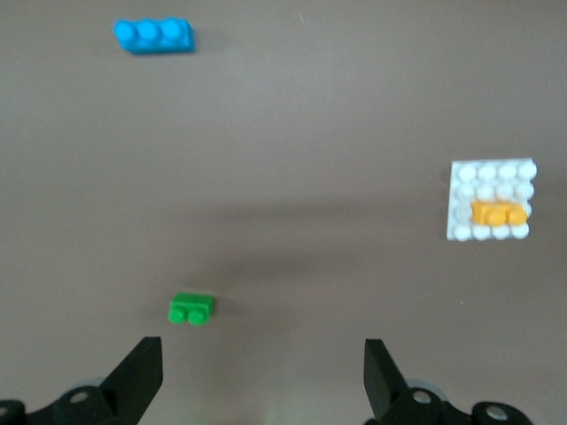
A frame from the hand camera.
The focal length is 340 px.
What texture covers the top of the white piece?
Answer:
It is covered with rows of round raised studs.
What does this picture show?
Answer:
A few colourful toy building bricks lie on a plain greyish surface, with two black gripper fingers at the bottom edge.
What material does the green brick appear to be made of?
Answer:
Plastic
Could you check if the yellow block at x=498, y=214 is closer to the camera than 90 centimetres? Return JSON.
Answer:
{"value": true}
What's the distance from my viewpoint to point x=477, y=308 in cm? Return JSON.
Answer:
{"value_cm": 60.8}
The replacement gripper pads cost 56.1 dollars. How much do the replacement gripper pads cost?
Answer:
56.1 dollars
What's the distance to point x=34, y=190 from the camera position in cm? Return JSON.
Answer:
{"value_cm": 55.2}
